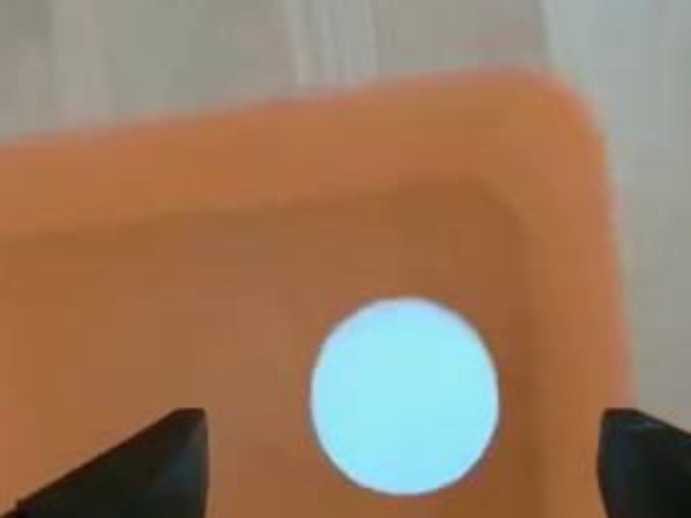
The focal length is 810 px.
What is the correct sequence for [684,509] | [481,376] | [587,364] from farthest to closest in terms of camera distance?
1. [587,364]
2. [481,376]
3. [684,509]

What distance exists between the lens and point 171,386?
231 millimetres

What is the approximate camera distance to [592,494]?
0.221m

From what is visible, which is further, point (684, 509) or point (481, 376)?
point (481, 376)

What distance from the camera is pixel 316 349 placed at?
0.228 meters

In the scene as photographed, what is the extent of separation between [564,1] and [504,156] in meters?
0.046

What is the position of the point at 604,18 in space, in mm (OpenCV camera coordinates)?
(71, -66, 228)

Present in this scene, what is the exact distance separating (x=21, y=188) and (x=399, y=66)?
116mm

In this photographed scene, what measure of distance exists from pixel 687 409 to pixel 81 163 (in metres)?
0.185

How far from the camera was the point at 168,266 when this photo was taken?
0.233 metres

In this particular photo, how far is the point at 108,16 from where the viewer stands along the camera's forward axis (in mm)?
238

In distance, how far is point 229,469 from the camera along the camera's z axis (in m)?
0.228

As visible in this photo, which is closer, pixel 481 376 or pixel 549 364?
pixel 481 376

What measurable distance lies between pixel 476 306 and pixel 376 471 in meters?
0.083

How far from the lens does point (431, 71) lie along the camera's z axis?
0.757 feet

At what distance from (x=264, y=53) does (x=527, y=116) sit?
0.250 ft

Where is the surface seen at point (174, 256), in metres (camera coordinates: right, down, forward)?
(-0.050, -0.001, 0.233)

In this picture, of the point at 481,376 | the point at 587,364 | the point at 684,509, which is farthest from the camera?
the point at 587,364

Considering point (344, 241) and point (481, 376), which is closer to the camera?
point (481, 376)

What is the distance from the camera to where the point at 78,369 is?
0.233m

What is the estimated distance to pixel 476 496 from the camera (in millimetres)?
223

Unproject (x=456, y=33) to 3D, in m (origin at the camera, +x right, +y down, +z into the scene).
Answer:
(0.031, -0.063, 0.231)

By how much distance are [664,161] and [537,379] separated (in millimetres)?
69
